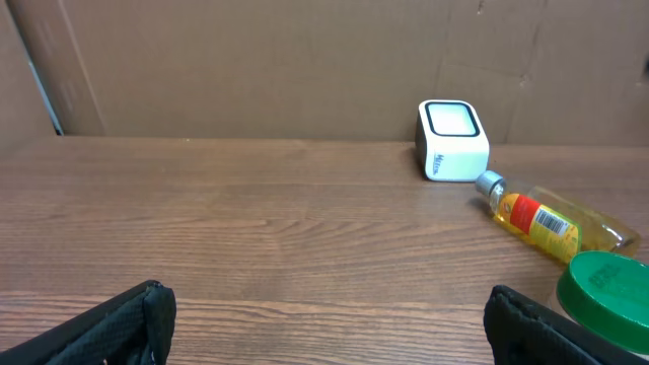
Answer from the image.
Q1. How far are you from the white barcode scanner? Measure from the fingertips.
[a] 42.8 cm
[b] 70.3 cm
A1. a

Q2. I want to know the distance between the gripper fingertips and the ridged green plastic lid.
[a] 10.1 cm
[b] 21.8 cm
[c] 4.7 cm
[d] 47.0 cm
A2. b

